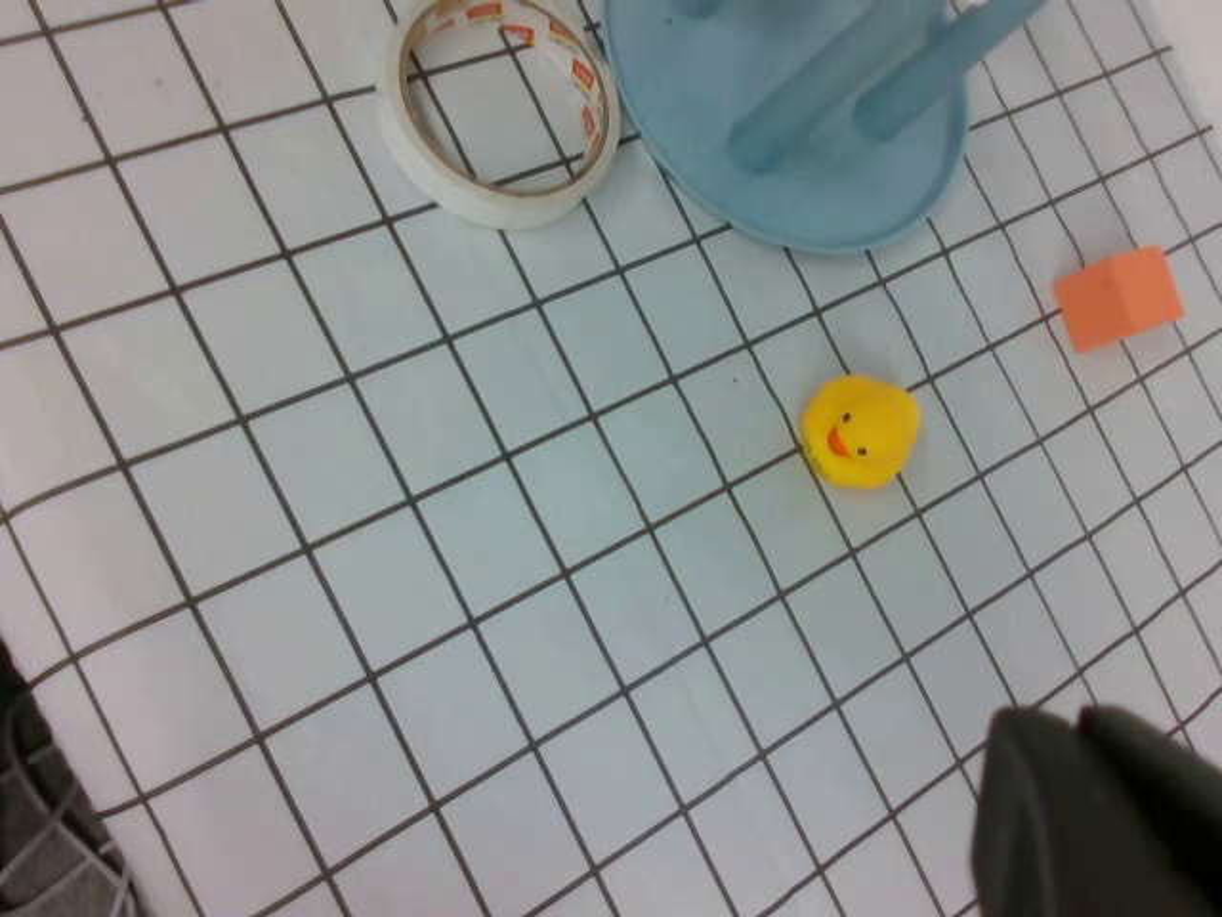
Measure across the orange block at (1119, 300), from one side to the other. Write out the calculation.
Physical size ≈ 3.6 cm
Edge pixels: (1105, 259), (1130, 333)
Size in pixels = √((1130 - 1105)² + (333 - 259)²) = 78 px
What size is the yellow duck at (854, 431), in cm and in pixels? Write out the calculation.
Physical size ≈ 4.4 cm
Edge pixels: (803, 414), (910, 450)
Size in pixels = √((910 - 803)² + (450 - 414)²) = 113 px
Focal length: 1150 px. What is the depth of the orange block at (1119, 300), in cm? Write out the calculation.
Distance = focal length × physical size / size in pixels = 1150 × 3.6 / 78 = 53.1 cm
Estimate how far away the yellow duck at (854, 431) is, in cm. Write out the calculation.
Distance = focal length × physical size / size in pixels = 1150 × 4.4 / 113 = 44.8 cm
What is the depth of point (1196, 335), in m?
0.60
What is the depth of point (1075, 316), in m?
0.56
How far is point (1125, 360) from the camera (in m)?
0.57
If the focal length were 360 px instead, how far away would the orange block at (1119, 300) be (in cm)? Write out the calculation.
Distance = focal length × physical size / size in pixels = 360 × 3.6 / 78 = 16.6 cm
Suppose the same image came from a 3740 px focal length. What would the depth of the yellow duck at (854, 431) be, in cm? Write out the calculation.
Distance = focal length × physical size / size in pixels = 3740 × 4.4 / 113 = 145.6 cm
